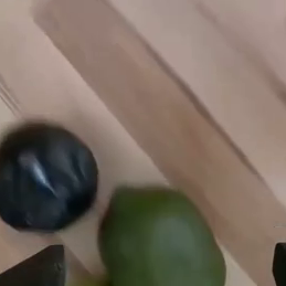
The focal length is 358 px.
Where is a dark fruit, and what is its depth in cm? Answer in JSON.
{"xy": [42, 178], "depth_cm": 18.7}
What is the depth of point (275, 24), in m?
0.181
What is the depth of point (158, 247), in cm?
17.7
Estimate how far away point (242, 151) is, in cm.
20.7
